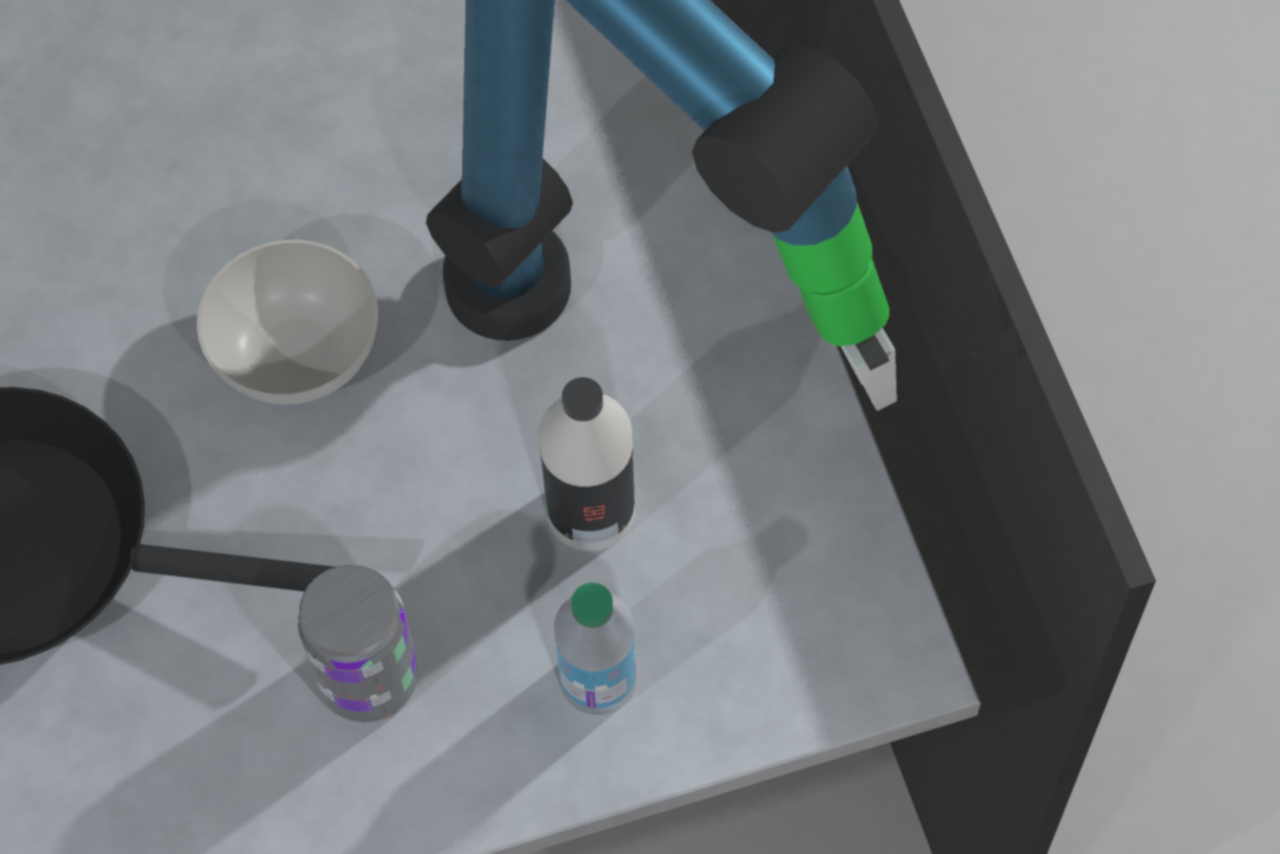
Q: Give me the range from the camera to the bottle near (587, 467). Roughly is fine.
A: 1.9 m
Q: i need the depth for the bowl near (288, 321)
Roughly is fine.
A: 2.2 m
Q: How far off is the jar near (358, 643) from whoever took this picture? Roughly is fine.
A: 1.9 m
